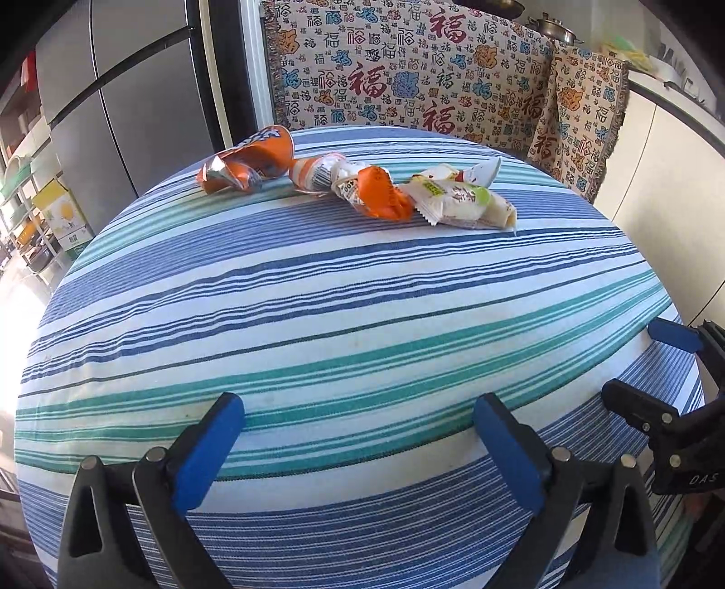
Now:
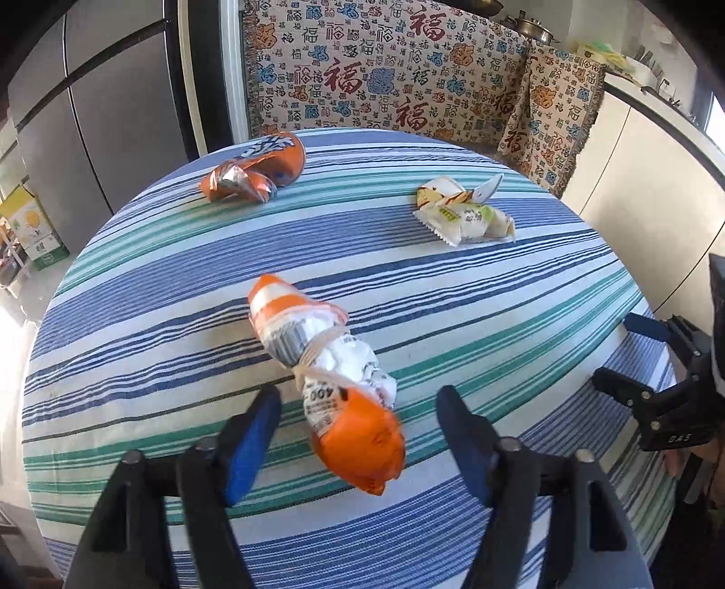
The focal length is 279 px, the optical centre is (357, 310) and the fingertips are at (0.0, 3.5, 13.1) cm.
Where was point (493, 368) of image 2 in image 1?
[464, 367]
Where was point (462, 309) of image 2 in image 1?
[436, 297]
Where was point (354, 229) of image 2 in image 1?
[333, 215]
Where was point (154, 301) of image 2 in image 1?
[138, 280]
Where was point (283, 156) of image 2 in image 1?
[265, 146]
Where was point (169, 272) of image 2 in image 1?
[157, 254]
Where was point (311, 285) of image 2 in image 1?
[271, 267]
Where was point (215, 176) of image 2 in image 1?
[206, 168]
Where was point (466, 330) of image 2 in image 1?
[435, 321]
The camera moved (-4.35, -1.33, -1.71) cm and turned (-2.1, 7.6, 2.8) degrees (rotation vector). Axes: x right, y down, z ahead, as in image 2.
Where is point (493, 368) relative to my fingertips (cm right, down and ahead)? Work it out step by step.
Same point in image 1: (464, 367)
Lens distortion: too large to triangulate
Estimated depth ~ 14.3 cm
Right of the camera ~ 7.8 cm
Down from the camera ~ 3.3 cm
Offset = (right, down, depth) - fingertips = (7.8, 3.3, 14.3) - (0.0, 3.5, 13.1) = (7.8, -0.2, 1.2) cm
Between the fingers? no
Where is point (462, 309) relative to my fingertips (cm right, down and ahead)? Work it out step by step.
Same point in image 1: (436, 297)
Lens distortion: small
Corrected for the turn = (436, 297) rotated by (2.1, -7.6, -2.8) degrees = (396, 284)
Parallax in x = 396 - 462 = -66 px
Pixels from centre = 396 - 357 = 39 px
Depth = (focal length * move right - pixels from centre * move ahead) / parallax = (279 * (-4.35) - 39 * (-1.71)) / (-66) = (-1213.65 - (-66.69)) / (-66) = -1146.96 / (-66) = 17.4 cm
Right of the camera ~ 6.9 cm
Down from the camera ~ -0.1 cm
Offset = (right, down, depth) - fingertips = (6.9, -0.1, 17.4) - (0.0, 3.5, 13.1) = (6.9, -3.6, 4.3) cm
Between the fingers? no
